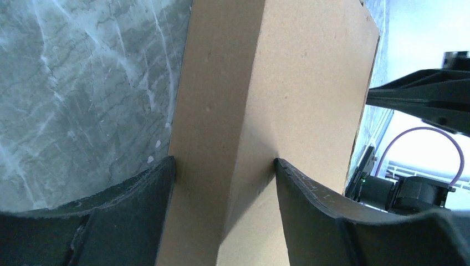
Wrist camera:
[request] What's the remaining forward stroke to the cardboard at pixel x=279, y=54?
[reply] Estimated 35 mm.
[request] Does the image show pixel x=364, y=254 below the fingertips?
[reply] Yes.
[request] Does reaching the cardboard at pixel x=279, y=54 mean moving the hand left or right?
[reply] Hmm, right.
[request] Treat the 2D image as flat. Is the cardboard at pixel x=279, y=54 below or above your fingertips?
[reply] The cardboard at pixel x=279, y=54 appears above the fingertips in the 2D image.
